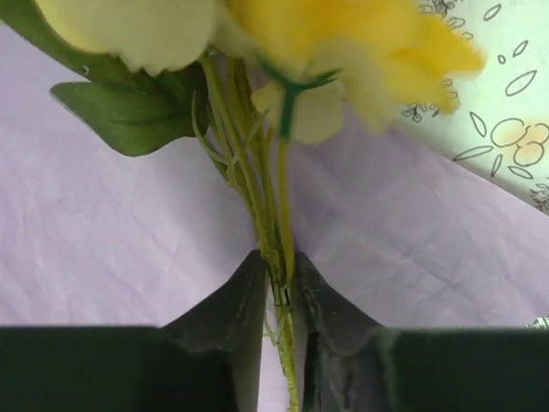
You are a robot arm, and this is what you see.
Work out how far pixel (65, 293) is from the camera's viewpoint. Tell me briefly.
Answer:
Looks like 18.2 centimeters.
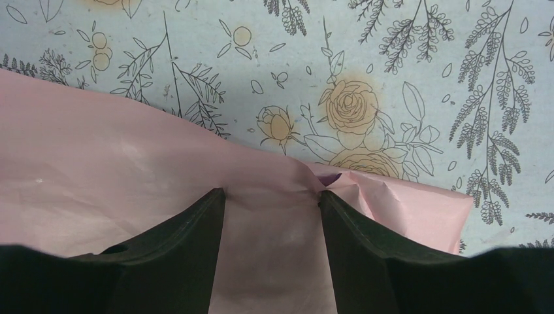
Work out how far pixel (405, 108) is from the camera's viewpoint. Tell me briefly.
Answer:
Looks like 14.0 centimeters.
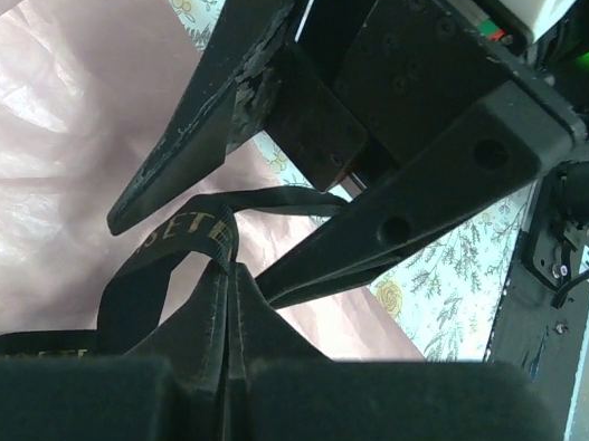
Work out how far pixel (557, 156) is from the camera's viewpoint. Tell me briefly.
Answer:
Looks like 10.9 centimeters.
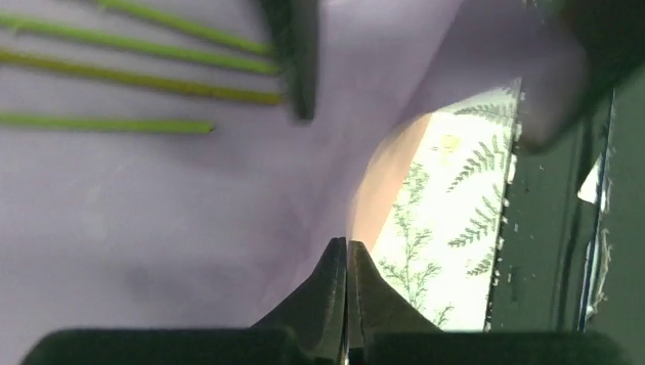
Work out how far pixel (103, 122) is from the camera's viewpoint. Tell me briefly.
Answer:
Looks like 21.1 centimeters.
